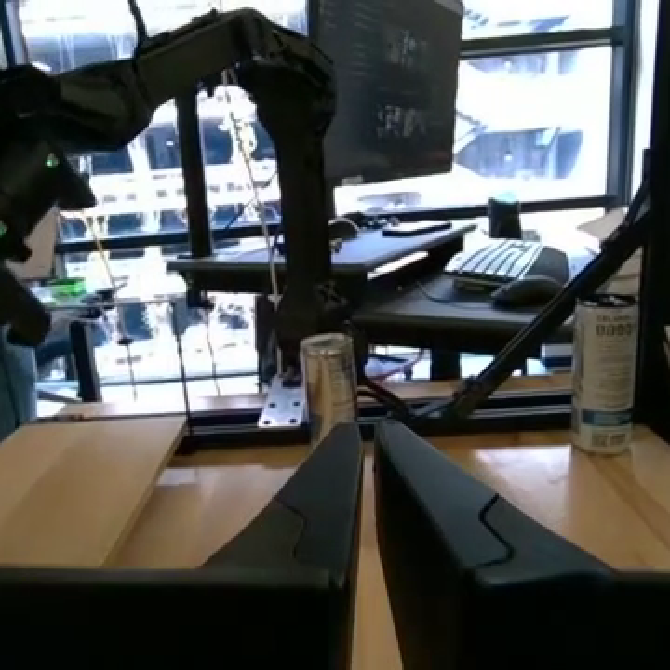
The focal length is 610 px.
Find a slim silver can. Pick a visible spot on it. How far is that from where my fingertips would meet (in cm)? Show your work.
Where the fingertips would meet: pixel (359, 446), depth: about 11.0 cm
Slim silver can: pixel (328, 356), depth: about 64.6 cm
Ahead = object depth - fingertip depth = 64.6 - 11.0 = 53.6 cm
Right of the fingertips: about 1.7 cm
Down from the fingertips: about -0.3 cm
Straight-line distance = sqrt(ahead^2 + right^2 + down^2) = sqrt(53.6^2 + 1.7^2 + (-0.3)^2) = 53.6 cm
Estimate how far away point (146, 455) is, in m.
0.588
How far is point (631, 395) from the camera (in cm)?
59.6
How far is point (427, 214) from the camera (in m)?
3.355
